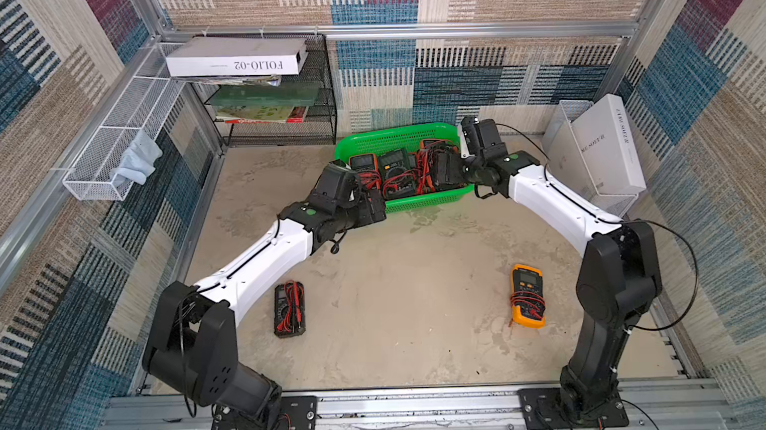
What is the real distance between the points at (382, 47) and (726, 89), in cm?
74.8
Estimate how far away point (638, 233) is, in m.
0.504
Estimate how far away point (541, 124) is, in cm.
124.3
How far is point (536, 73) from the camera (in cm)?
109.5
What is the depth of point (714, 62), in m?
0.762
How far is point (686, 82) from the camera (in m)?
0.836
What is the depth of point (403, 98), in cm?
115.6
